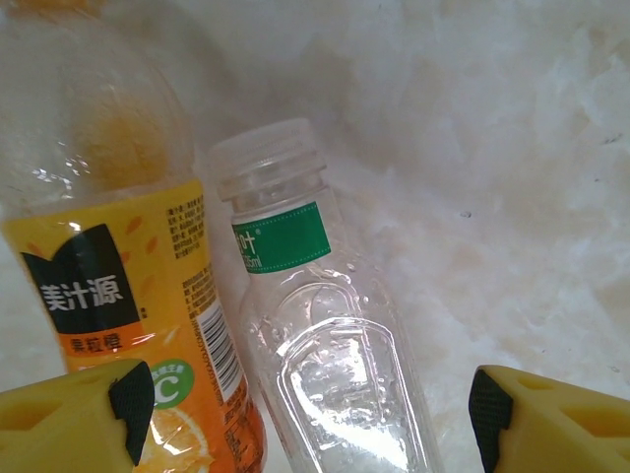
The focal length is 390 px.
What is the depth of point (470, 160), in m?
0.182
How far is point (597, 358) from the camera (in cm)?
21.6
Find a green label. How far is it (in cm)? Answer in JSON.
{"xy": [285, 240], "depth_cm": 12.9}
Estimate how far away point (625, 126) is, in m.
0.191
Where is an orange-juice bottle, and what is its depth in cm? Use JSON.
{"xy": [101, 197], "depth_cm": 10.5}
